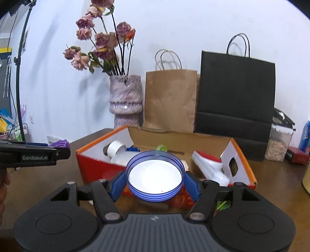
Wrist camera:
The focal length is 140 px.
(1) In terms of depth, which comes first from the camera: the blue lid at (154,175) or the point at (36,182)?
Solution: blue lid at (154,175)
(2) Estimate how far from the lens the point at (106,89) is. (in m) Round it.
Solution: 0.65
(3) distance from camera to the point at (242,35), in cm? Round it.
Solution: 36
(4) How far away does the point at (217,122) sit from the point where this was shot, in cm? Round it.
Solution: 41
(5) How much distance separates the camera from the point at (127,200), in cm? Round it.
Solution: 24
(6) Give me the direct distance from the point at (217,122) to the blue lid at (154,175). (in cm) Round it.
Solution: 34
